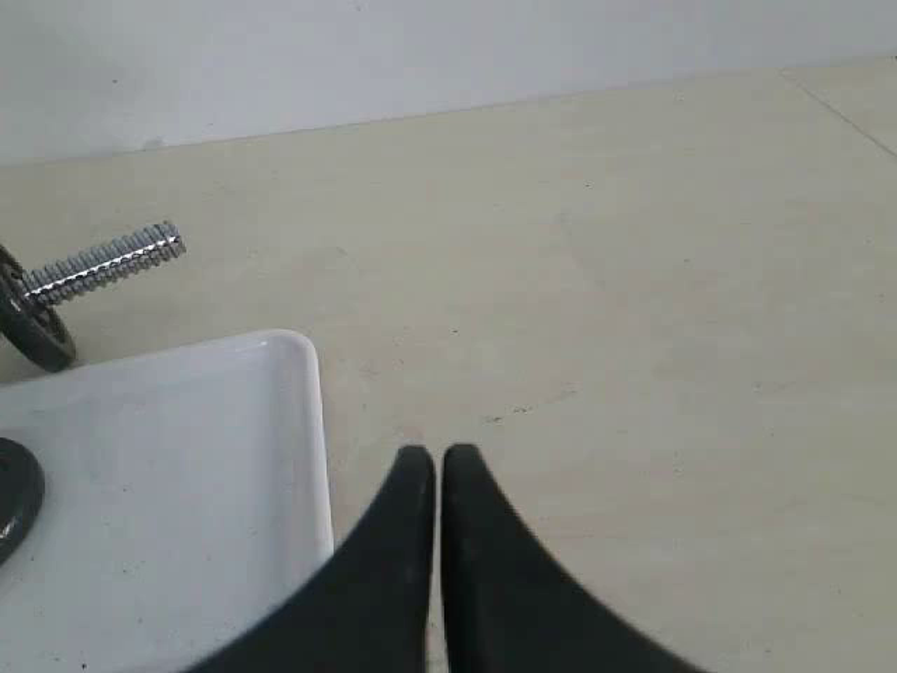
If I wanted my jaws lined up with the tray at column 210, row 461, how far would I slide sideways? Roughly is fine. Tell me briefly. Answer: Approximately 11 cm left.
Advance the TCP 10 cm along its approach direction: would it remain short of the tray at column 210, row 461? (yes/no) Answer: Yes
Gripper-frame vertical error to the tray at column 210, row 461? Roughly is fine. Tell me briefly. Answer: The gripper should go 12 cm down.
